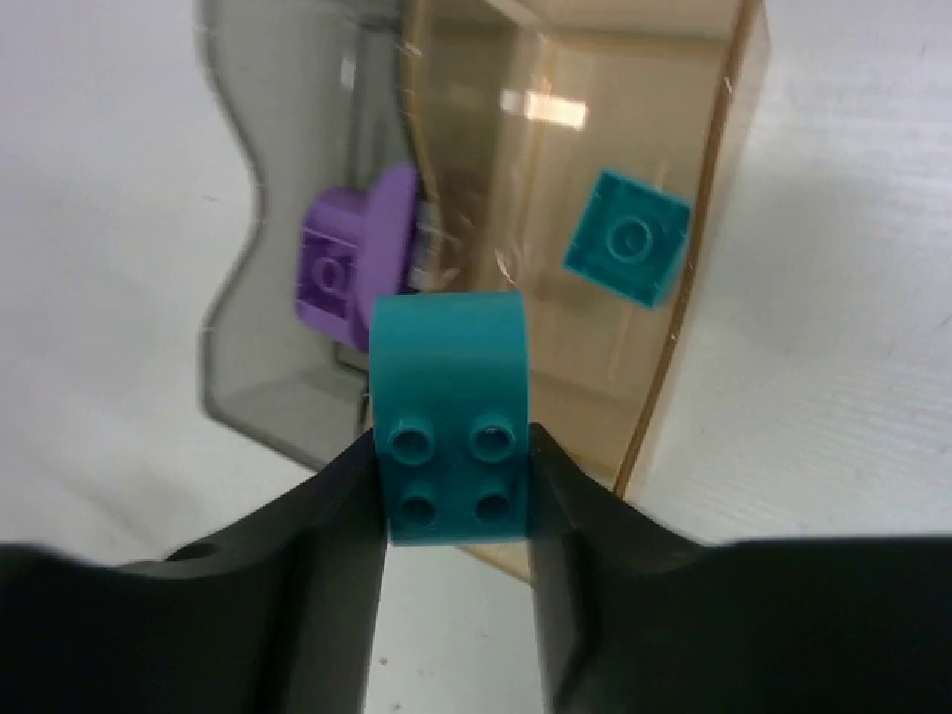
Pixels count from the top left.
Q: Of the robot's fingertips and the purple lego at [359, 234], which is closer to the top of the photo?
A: the purple lego at [359, 234]
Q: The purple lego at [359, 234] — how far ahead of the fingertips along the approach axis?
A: 3.8 inches
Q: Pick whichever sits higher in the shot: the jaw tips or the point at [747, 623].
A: the jaw tips
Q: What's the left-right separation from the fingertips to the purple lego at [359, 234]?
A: 1.5 inches to the left
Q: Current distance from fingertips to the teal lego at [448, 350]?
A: 1.5 inches
